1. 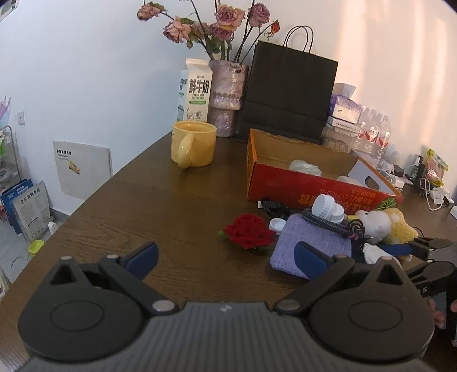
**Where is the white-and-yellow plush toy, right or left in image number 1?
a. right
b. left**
a. right

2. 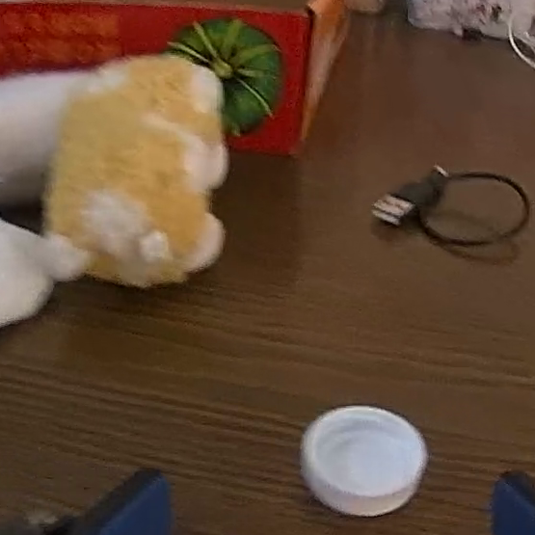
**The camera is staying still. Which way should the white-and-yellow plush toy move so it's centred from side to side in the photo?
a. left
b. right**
b. right

